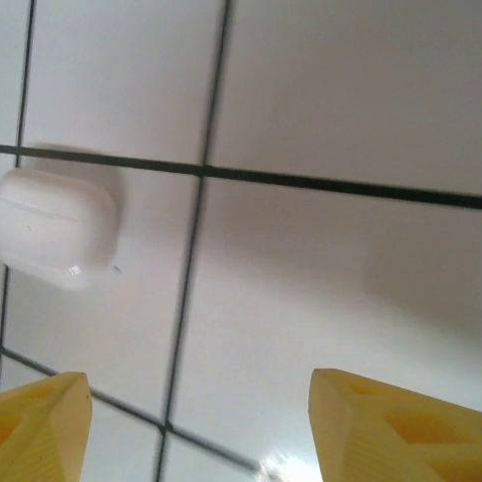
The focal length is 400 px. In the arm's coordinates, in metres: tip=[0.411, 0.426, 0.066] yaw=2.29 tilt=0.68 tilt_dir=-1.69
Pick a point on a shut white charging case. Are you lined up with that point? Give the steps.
Shut white charging case: at (55, 229)
Where the gripper would land if lowered vertically: (265, 348)
Gap right in the image ≈ -0.081 m
Gap up in the image ≈ 0.044 m
Image right, in the arm's axes = (cos(yaw), sin(yaw)) = (cos(2.29), sin(2.29)) = (-0.659, 0.752)
Image up, in the arm's axes = (-sin(yaw), cos(yaw)) = (-0.752, -0.659)
Move = gap right * image right + gap up * image up = -0.081 * (-0.659, 0.752) + 0.044 * (-0.752, -0.659) = (0.020, -0.090) m
Goal = tip + move = (0.411, 0.426) + (0.020, -0.090) = (0.431, 0.336) m
Length of the move = sqrt(0.020^2 + (-0.090)^2) = 0.092 m
Lined up (within 0.02 m)? 0.092 >= 0.02, so no
